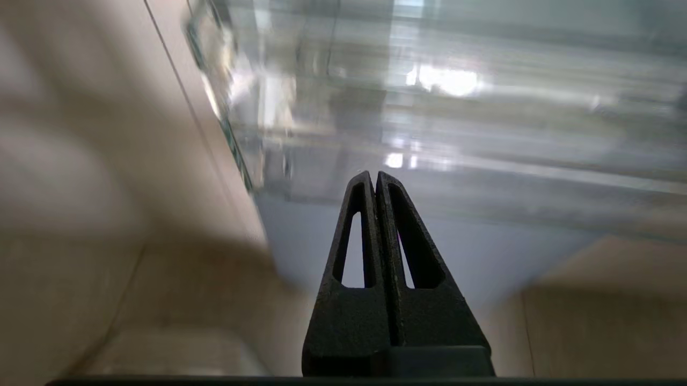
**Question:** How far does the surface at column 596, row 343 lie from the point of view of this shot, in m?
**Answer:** 1.021 m.

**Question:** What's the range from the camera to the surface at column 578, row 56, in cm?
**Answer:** 37.9 cm.

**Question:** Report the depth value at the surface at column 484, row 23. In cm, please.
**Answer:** 36.7 cm.

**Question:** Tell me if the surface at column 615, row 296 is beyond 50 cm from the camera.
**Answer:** Yes.

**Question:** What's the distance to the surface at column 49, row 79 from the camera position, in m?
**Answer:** 0.498 m.

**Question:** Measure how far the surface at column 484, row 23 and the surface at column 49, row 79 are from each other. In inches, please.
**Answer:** 23.4 in.

